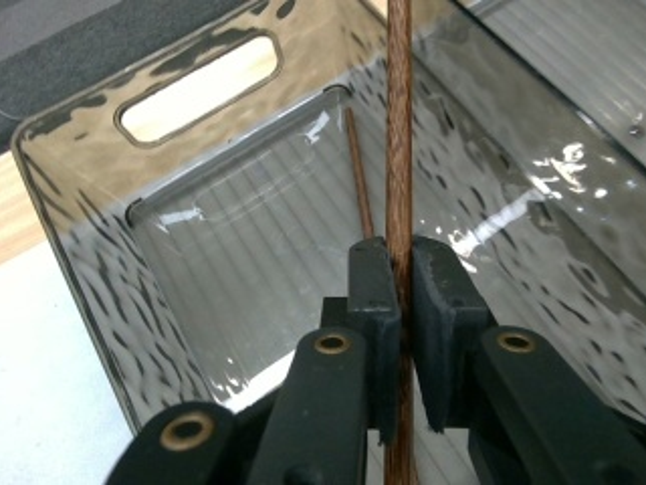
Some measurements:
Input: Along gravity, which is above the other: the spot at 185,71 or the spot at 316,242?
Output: The one that's higher is the spot at 185,71.
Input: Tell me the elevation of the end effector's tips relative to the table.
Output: The tool tip's height over the table is 10.4 cm.
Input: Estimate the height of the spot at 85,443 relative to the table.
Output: Measured up from the table, the spot at 85,443 is at 0.0 cm.
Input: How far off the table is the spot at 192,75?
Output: Relative to the table, the height of the spot at 192,75 is 5.4 cm.
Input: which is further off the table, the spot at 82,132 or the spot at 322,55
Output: The one that's higher is the spot at 82,132.
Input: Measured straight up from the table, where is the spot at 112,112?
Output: Measured up from the table, the spot at 112,112 is at 5.9 cm.
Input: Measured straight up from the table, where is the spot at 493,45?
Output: Measured up from the table, the spot at 493,45 is at 7.4 cm.
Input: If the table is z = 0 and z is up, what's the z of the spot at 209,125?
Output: The spot at 209,125 is 2.0 cm above the table.
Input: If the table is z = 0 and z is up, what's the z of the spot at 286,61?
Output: Relative to the table, the height of the spot at 286,61 is 3.4 cm.
